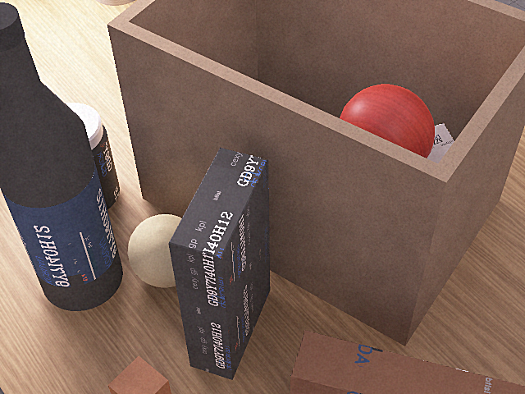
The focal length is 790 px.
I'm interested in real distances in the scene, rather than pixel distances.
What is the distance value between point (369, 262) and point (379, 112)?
0.12 meters

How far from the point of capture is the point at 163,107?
2.199 feet

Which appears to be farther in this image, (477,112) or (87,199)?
(87,199)

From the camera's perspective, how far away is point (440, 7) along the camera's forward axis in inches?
26.43

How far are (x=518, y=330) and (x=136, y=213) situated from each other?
379mm

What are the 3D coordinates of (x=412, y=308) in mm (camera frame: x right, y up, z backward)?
(122, -91, -649)

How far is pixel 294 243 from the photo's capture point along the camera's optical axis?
691 mm

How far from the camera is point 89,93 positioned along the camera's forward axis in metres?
0.91

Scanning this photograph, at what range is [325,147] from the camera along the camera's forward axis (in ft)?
1.89

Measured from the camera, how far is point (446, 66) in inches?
27.95

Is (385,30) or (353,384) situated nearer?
(353,384)

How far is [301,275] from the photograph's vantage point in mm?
720

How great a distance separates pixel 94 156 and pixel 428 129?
30.4cm

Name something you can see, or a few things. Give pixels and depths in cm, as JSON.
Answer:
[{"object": "bottle", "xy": [52, 182], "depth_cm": 59.0}, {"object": "box", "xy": [223, 261], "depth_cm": 54.7}]

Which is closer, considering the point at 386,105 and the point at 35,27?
the point at 386,105

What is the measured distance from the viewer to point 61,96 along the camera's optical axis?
0.91 metres

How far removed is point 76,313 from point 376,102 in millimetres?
330

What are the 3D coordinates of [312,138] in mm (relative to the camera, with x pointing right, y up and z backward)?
(36, 43, -579)
